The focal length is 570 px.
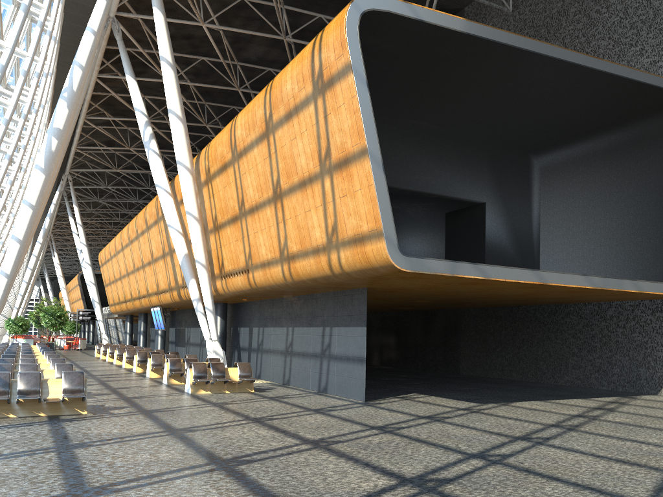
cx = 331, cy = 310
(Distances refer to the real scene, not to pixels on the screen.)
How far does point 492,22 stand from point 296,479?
85.8 ft

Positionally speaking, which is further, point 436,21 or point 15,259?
point 15,259

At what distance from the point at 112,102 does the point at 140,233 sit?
1339 cm

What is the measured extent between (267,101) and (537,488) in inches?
446

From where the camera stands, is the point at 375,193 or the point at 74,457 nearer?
the point at 74,457

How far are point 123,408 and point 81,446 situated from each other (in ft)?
14.2

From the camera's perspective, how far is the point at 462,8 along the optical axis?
92.8ft

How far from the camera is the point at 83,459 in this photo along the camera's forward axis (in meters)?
7.69

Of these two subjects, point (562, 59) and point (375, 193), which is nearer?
point (375, 193)

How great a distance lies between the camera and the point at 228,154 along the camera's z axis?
17227mm

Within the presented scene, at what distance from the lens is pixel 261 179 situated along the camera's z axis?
15.5 meters

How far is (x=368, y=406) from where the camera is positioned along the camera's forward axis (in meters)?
14.2

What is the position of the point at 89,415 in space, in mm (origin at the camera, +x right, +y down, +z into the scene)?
(-4952, 2145, 11689)

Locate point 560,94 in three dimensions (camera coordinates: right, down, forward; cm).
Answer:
(635, -601, 1584)

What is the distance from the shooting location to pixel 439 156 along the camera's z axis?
63.5 ft

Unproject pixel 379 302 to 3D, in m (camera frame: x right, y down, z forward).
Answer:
(1.84, -0.30, 21.76)

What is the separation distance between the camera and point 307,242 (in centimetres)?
1393

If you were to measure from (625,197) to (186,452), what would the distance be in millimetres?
16579

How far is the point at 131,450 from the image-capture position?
835cm

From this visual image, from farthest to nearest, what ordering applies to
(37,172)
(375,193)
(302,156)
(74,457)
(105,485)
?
(37,172) → (302,156) → (375,193) → (74,457) → (105,485)

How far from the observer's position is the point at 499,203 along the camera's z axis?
2061 cm

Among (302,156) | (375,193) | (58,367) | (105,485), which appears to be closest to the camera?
(105,485)

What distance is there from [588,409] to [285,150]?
10.0m
